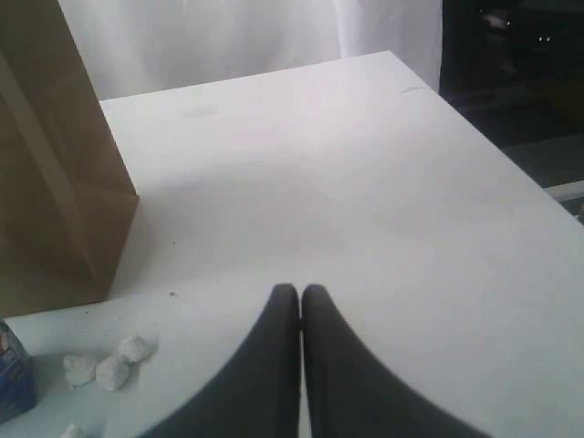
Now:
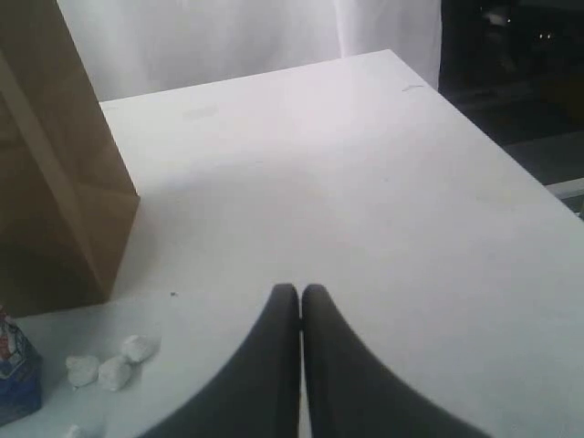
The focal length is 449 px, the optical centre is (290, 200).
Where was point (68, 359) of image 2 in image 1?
[66, 358]
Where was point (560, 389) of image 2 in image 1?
[560, 392]
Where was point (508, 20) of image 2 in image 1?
[508, 23]
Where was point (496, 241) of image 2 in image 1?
[496, 243]
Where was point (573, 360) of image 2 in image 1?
[572, 364]
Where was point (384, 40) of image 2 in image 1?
[386, 42]
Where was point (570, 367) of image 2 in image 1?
[570, 370]
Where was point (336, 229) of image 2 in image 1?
[335, 230]
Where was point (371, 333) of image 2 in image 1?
[370, 335]
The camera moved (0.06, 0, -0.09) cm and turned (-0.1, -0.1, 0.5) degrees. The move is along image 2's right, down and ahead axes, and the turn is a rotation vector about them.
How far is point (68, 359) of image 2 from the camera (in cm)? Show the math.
Same point in image 1: (66, 358)
Lens distortion: small
With the camera's turn undone = (66, 358) rotated by (0.1, 0.1, -0.5) degrees = (68, 359)
Shift in x = 68 - 68 = 0 px, too small to triangulate
Depth by eye: about 31.4 cm
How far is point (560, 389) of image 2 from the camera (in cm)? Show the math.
Same point in image 1: (560, 392)
Lens distortion: small
With the camera's turn undone = (560, 392) rotated by (0.1, 0.1, -0.5) degrees = (563, 389)
Shift in x = 563 - 560 = 3 px, too small to triangulate
Depth by eye: about 25.7 cm
